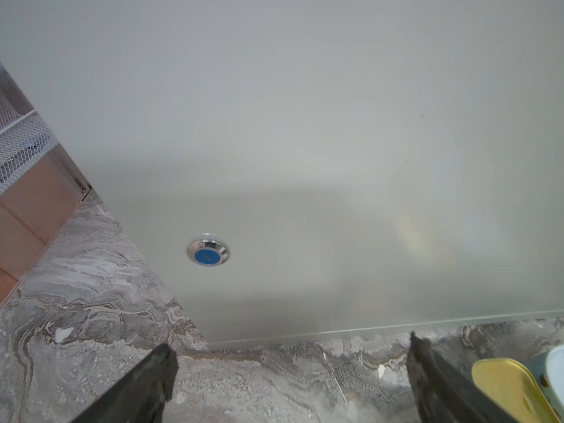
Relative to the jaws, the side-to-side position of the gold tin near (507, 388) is 8 inches to the right.
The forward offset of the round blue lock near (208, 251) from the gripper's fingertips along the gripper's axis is 3 inches.
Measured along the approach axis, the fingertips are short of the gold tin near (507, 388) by 2 inches.
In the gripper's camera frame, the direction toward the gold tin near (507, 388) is down.
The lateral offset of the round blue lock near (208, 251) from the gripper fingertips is 2 inches to the left.
